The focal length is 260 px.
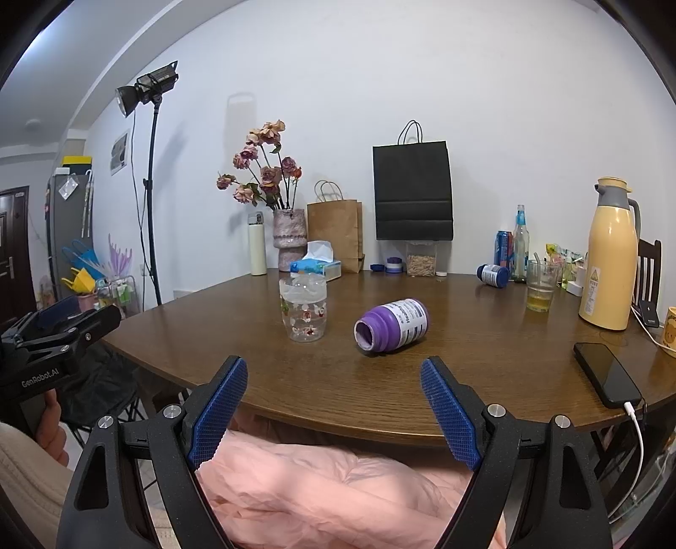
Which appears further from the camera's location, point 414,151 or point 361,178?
point 361,178

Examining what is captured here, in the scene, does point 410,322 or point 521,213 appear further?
point 521,213

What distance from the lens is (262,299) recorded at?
626 mm

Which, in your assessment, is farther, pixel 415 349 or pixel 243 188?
pixel 243 188

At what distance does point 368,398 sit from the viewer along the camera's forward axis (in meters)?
0.249

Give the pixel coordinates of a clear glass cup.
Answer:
(303,307)

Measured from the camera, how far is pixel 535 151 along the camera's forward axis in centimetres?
65.6

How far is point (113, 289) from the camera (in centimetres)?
137.0

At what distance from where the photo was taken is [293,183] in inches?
37.98

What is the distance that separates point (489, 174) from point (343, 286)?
67.2cm

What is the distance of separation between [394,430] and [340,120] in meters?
1.044

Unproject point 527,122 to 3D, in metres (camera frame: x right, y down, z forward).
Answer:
(0.739, -0.629, 0.634)

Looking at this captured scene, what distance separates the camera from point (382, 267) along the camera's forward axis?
94.5 cm

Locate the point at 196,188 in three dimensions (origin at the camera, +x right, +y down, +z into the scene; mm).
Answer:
(-742, -529, 1185)

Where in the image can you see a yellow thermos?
(611,258)

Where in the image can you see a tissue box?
[315,267]

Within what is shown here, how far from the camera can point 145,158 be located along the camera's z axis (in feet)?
4.211

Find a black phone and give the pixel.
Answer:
[607, 374]

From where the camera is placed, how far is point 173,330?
42.4cm

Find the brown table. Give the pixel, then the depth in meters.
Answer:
[486,363], 0.287 meters

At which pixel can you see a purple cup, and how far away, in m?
[391, 325], 0.319 m

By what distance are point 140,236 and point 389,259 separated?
5.500 feet

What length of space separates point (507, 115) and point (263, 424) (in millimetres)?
1192
